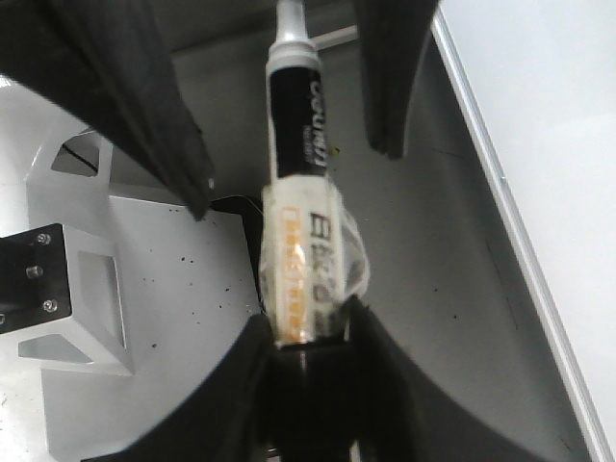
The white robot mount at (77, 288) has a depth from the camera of 37.1 centimeters.
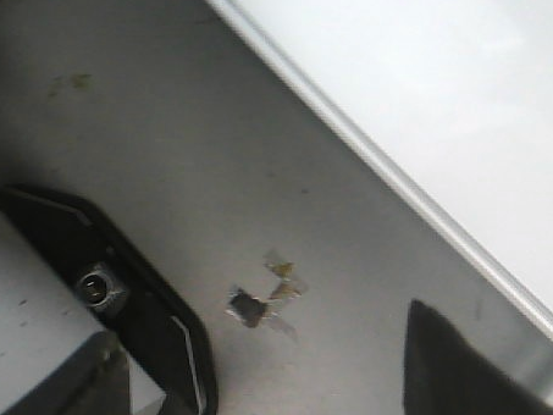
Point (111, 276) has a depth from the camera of 89.6 centimeters.
